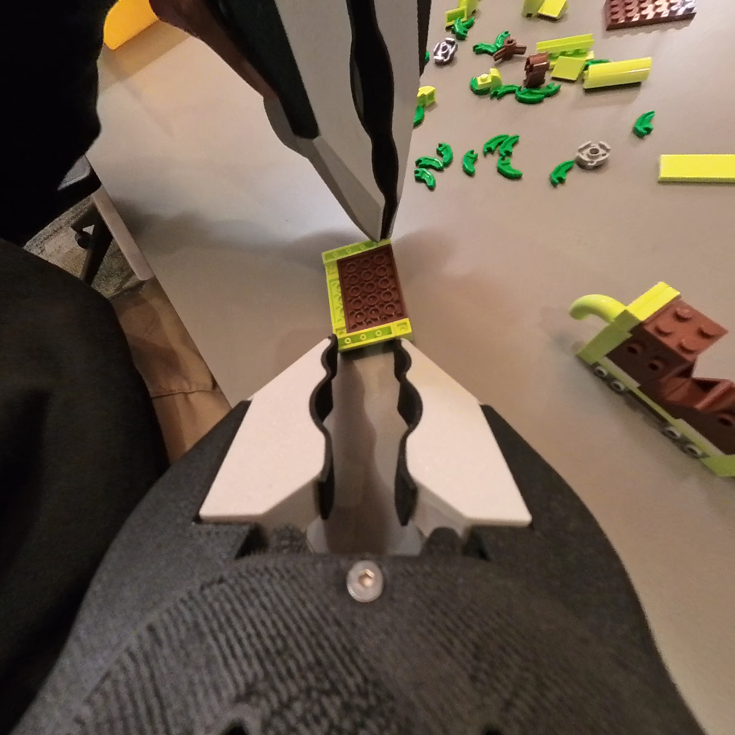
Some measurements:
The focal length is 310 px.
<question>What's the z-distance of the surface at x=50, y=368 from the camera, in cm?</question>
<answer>Approx. 15.6 cm.</answer>
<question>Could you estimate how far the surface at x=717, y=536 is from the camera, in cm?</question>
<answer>Approx. 11.0 cm.</answer>
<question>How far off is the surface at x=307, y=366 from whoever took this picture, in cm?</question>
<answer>Approx. 10.9 cm.</answer>
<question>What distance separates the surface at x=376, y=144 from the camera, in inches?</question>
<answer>Approx. 5.4 in.</answer>
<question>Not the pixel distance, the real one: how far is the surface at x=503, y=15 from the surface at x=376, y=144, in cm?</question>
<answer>Approx. 22.6 cm.</answer>
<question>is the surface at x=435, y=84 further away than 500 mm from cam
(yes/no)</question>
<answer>No.</answer>
